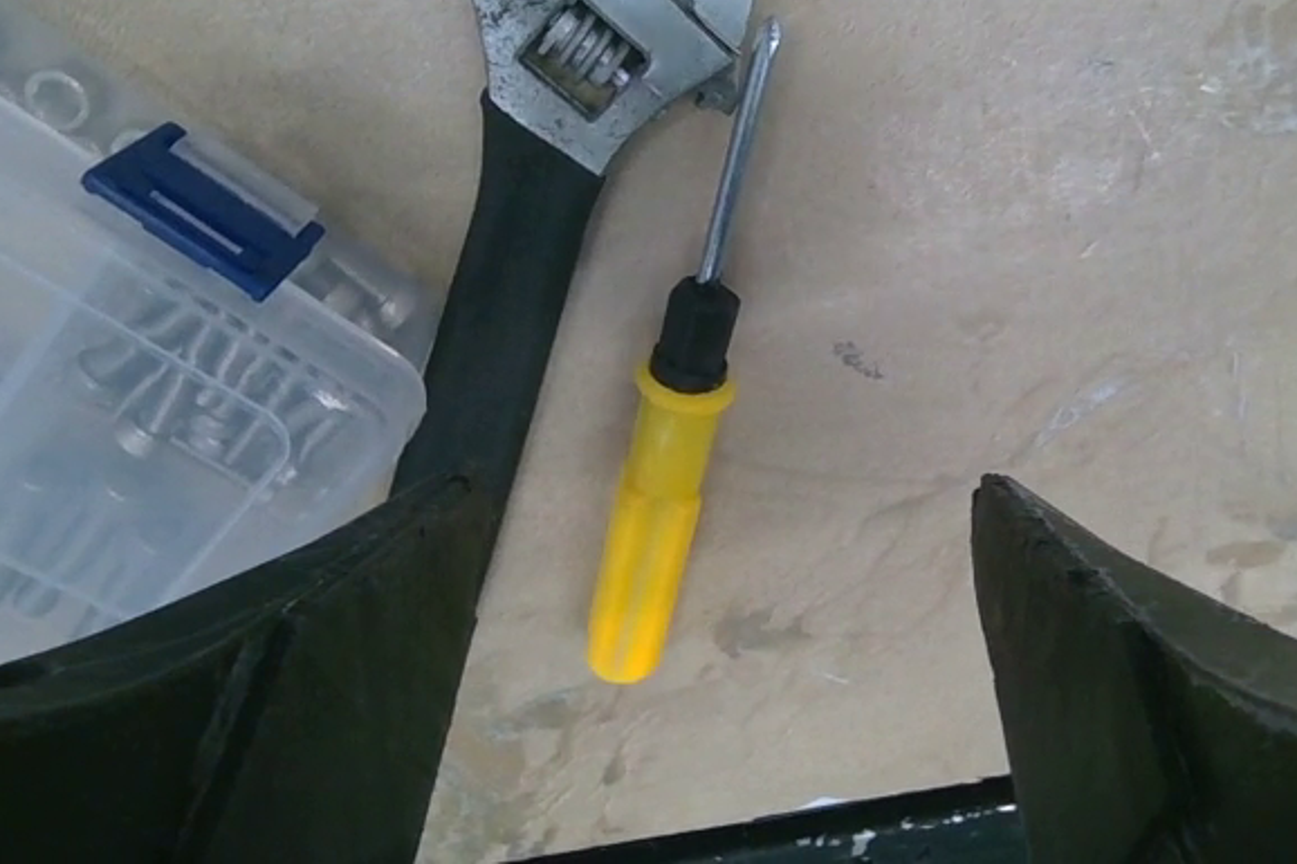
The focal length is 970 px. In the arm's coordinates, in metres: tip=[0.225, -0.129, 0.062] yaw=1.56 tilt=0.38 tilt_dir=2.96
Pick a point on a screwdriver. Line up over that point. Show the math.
Screwdriver: at (685, 387)
Where the gripper would land: (725, 384)
Offset right in the picture ~ -0.008 m
Offset up in the picture ~ 0.000 m
Picture right, in the arm's axes = (cos(yaw), sin(yaw)) = (cos(1.56), sin(1.56)) = (0.011, 1.000)
Picture up, in the arm's axes = (-sin(yaw), cos(yaw)) = (-1.000, 0.011)
Move = offset right * picture right + offset up * picture up = -0.008 * (0.011, 1.000) + 0.000 * (-1.000, 0.011) = (0.000, -0.008) m
Goal = tip + move = (0.225, -0.129) + (0.000, -0.008) = (0.225, -0.137) m
Distance to move = sqrt(0.000**2 + (-0.008)**2) = 0.008 m
Lined up before moving (within 0.02 m)? 0.008 < 0.02, so yes
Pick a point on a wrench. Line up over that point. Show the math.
Wrench: at (611, 23)
Where the gripper would land: (725, 384)
Offset right in the picture ~ -0.017 m
Offset up in the picture ~ 0.064 m
Picture right, in the arm's axes = (cos(yaw), sin(yaw)) = (cos(1.56), sin(1.56)) = (0.011, 1.000)
Picture up, in the arm's axes = (-sin(yaw), cos(yaw)) = (-1.000, 0.011)
Move = offset right * picture right + offset up * picture up = -0.017 * (0.011, 1.000) + 0.064 * (-1.000, 0.011) = (-0.064, -0.016) m
Goal = tip + move = (0.225, -0.129) + (-0.064, -0.016) = (0.161, -0.145) m
Distance to move = sqrt((-0.064)**2 + (-0.016)**2) = 0.066 m
Lined up before moving (within 0.02 m)? 0.066 >= 0.02, so no
